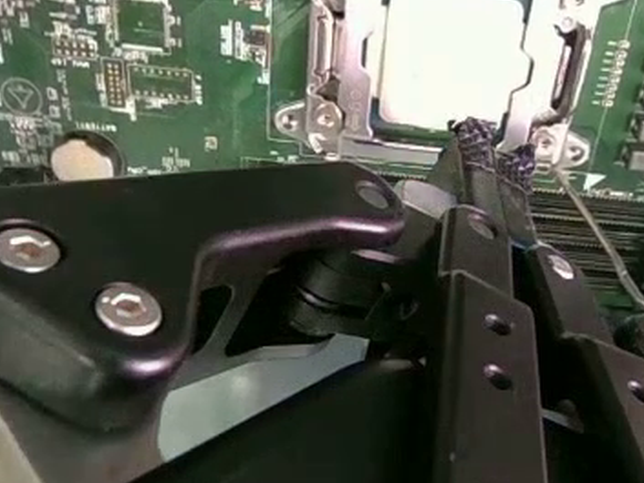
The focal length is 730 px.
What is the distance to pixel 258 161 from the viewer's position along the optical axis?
9.64 inches

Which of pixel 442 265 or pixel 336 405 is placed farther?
pixel 442 265

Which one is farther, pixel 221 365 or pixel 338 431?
pixel 221 365

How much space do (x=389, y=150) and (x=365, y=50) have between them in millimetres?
36

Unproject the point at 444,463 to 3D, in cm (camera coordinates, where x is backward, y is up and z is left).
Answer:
(-6.6, -2.1, -1.1)

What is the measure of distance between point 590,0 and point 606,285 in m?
0.11

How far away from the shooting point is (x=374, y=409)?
0.261ft

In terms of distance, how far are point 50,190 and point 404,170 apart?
0.16 metres

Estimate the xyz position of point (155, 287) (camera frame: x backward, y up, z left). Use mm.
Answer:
(-79, -5, 17)

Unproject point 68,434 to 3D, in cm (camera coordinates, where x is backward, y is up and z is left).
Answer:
(-7.3, -1.8, 2.4)

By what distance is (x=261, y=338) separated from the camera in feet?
0.35

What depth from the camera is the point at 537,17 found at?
0.20 m

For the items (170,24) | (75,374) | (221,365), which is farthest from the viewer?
(170,24)

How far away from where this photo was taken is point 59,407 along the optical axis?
0.07 metres

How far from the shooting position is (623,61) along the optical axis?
210mm

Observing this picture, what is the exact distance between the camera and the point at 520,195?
0.14 metres

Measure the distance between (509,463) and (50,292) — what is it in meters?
0.05

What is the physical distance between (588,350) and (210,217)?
2.07 inches

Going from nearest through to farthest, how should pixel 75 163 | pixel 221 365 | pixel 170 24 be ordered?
1. pixel 221 365
2. pixel 170 24
3. pixel 75 163

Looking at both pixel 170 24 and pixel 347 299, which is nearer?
pixel 347 299

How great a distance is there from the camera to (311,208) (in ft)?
0.34

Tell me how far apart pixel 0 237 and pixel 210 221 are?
24 mm

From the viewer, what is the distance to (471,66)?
210 millimetres
